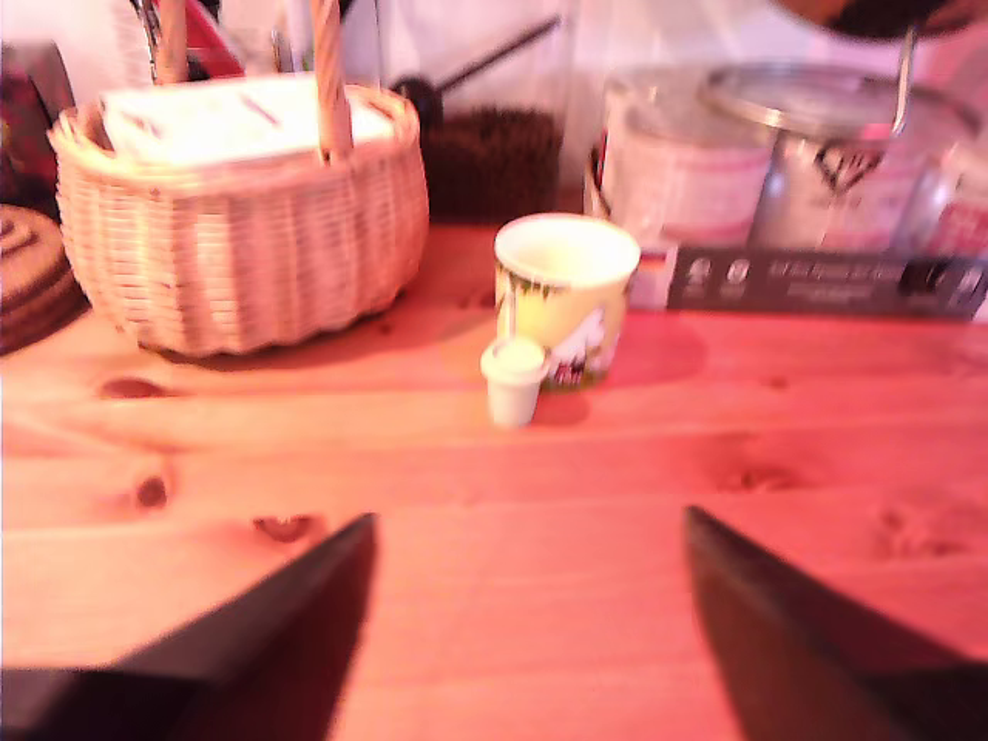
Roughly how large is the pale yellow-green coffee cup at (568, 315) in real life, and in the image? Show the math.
Actual size ≈ 10.6 cm
Endpoints: (568, 215), (568, 386)
Apparent size = 386 − 215 = 171 px
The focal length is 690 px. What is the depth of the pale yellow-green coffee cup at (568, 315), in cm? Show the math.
Depth = focal length × actual size ÷ apparent size = 690 × 10.6 ÷ 171 = 42.8 cm
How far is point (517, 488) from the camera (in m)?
0.350
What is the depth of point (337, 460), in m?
0.361
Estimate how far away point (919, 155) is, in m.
0.443
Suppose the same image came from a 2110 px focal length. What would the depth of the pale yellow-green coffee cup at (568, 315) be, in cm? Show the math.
Depth = focal length × actual size ÷ apparent size = 2110 × 10.6 ÷ 171 = 130.8 cm
